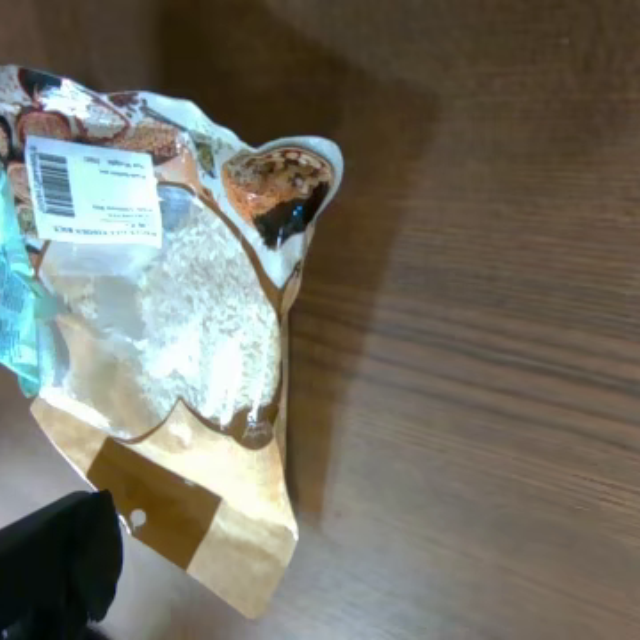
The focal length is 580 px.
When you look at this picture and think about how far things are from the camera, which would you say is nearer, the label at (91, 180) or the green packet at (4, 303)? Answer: the label
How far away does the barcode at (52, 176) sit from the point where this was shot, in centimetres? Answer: 21.5 centimetres
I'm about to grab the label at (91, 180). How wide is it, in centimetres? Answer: 4.8 centimetres
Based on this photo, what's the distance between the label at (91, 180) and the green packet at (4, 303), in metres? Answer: 0.124 metres
